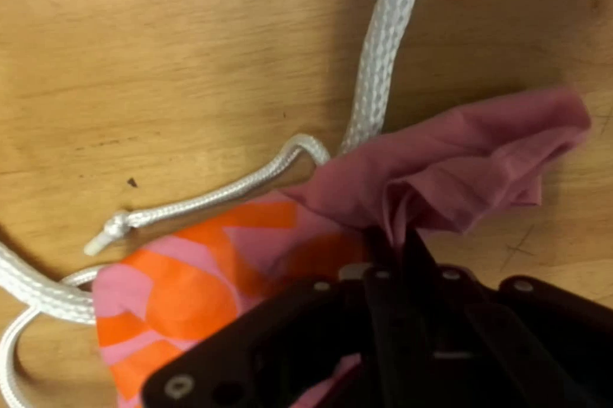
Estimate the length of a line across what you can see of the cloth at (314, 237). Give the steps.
Physical span ≈ 20.6 cm
Endpoints: (100, 346), (581, 102)
Span in the image = √((581 − 100)² + (346 − 102)²) = 539 px
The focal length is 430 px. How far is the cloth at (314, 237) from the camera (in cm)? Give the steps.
Depth = focal length × physical span / span in the image = 430 × 20.6 / 539 = 16.4 cm
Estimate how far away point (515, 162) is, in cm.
15.5
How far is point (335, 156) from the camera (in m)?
0.183
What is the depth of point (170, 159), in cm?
18.6
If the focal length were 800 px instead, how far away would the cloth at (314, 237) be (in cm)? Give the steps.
Depth = focal length × physical span / span in the image = 800 × 20.6 / 539 = 30.6 cm
